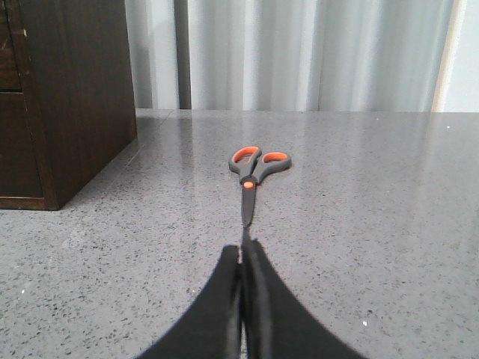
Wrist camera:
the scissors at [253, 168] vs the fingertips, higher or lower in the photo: higher
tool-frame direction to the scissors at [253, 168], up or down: down
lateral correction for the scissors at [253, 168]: right
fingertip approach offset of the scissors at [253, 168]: 13 in
